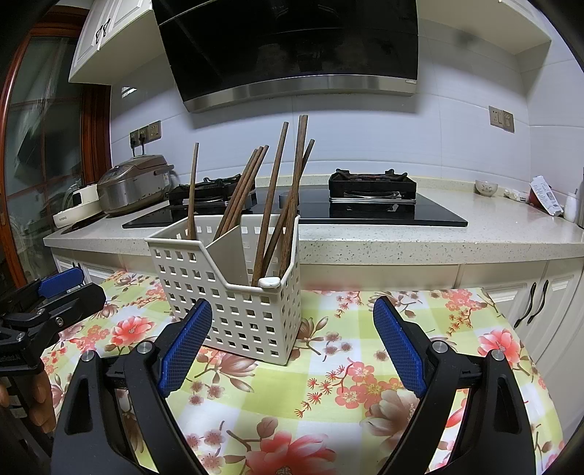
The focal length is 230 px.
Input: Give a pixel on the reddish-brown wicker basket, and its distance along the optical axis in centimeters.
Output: I don't see any reddish-brown wicker basket in this image.
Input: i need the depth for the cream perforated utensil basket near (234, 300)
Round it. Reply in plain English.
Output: The cream perforated utensil basket near (234, 300) has a depth from the camera of 20 centimetres.
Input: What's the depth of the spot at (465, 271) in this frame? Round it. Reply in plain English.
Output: The estimated depth of the spot at (465, 271) from the camera is 30 centimetres.
